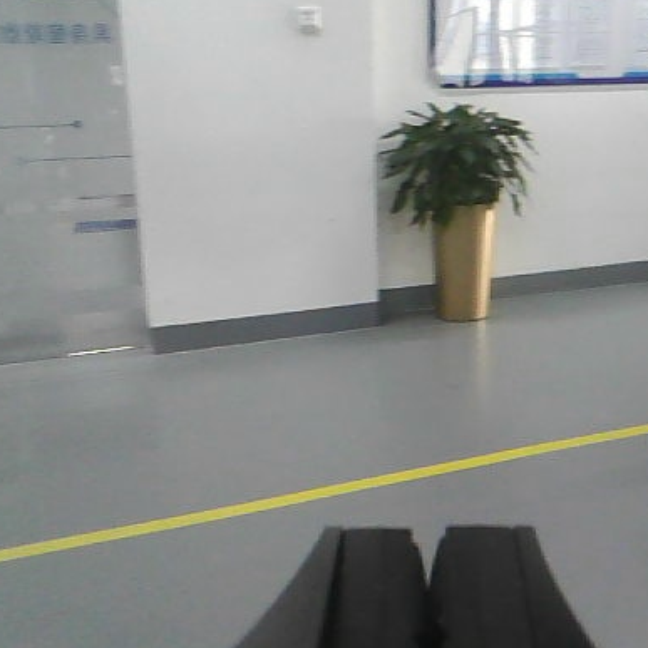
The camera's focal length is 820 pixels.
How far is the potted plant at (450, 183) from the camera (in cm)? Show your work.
Physical size ≈ 78.2 cm
Edges: (437, 277), (462, 104)
Apparent size = √((462 - 437)² + (277 - 104)²) = 175 px
Depth = focal length · physical size / apparent size = 820 · 78.2 / 175 = 366.4 cm
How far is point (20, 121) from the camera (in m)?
3.164
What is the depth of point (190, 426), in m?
2.622
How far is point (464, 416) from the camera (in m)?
2.639
